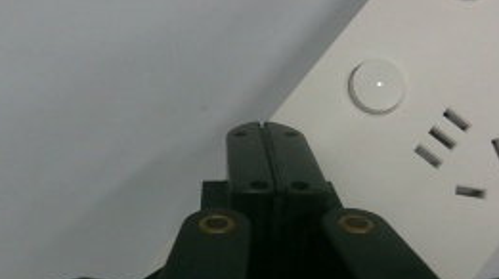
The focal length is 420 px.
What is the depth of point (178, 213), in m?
0.140
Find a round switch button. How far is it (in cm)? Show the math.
Pixel: (377, 86)
Endpoints: (348, 86), (404, 86)
Size in the image = 404 - 348 = 56 px
Physical size: about 1.5 cm
Depth = focal length * physical size / size in the image = 420 * 1.5 / 56 = 11.2 cm
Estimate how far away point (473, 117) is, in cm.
11.1
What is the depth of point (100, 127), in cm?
14.4
